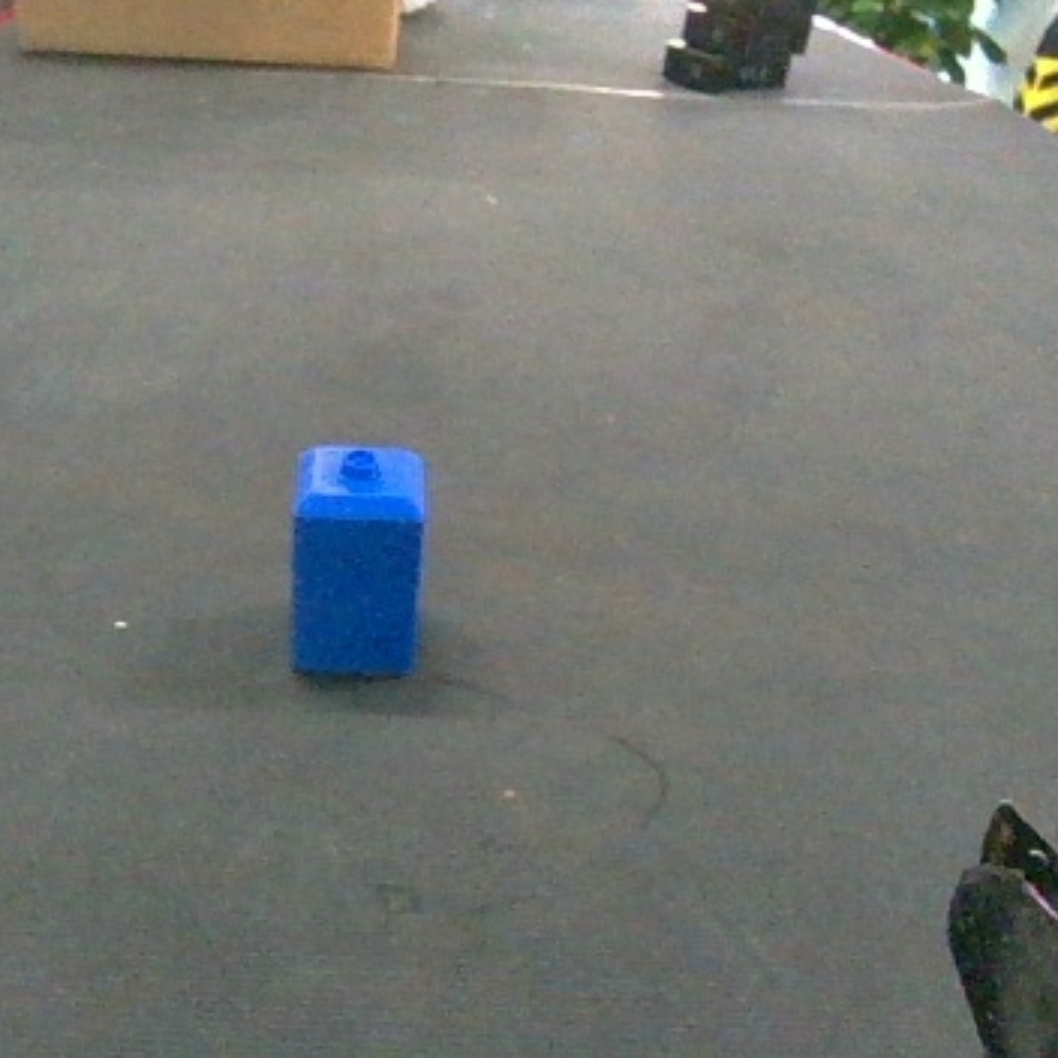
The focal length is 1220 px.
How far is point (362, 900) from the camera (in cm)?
36.3
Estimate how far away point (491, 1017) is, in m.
0.330
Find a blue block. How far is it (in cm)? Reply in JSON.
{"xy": [362, 494], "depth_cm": 42.5}
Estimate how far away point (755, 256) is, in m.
0.924
